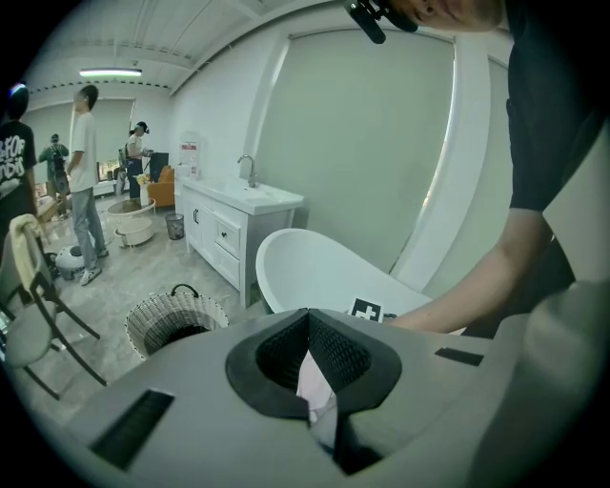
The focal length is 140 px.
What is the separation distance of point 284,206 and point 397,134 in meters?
0.939

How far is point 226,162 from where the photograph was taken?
1405 millimetres

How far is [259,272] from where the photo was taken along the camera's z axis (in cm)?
48.7

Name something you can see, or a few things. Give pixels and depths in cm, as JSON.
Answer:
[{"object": "white vanity", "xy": [234, 224], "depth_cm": 76.7}]

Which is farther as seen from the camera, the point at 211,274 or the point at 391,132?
the point at 211,274

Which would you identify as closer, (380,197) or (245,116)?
(380,197)

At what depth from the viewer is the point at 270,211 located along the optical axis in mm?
780

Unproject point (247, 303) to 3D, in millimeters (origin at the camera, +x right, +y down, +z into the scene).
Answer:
(-459, 495, 1022)

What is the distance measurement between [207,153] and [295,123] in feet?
4.458

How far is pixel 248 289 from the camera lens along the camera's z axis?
0.972 meters

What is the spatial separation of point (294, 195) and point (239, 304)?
97.7 cm

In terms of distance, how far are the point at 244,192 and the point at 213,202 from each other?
0.382 m

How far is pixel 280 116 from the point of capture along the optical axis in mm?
1127

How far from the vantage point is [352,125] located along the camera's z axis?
0.892 m

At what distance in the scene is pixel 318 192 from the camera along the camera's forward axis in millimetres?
1165

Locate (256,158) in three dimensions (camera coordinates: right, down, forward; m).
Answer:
(-0.530, -0.875, 1.382)

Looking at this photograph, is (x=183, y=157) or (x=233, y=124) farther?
(x=183, y=157)

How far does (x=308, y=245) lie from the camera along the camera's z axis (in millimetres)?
894
